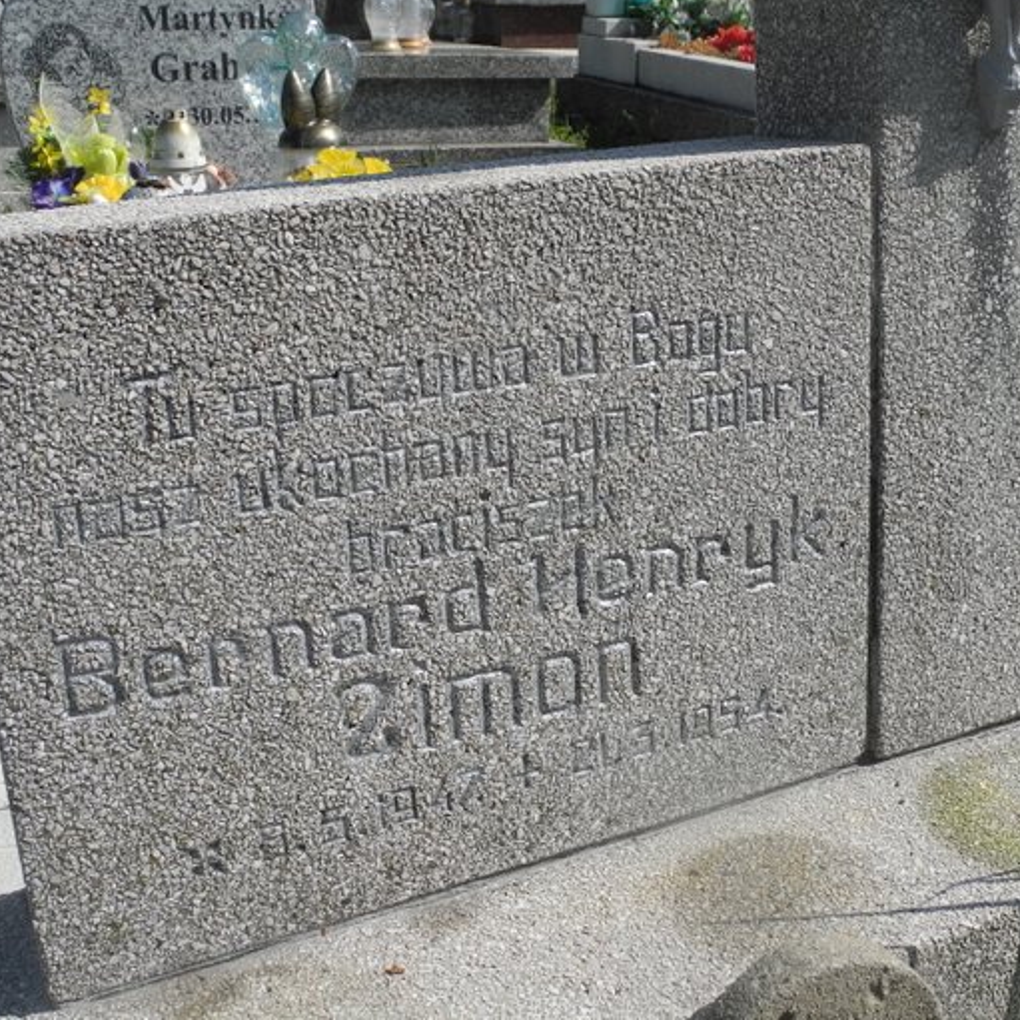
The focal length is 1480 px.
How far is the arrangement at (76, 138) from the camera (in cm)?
242.0
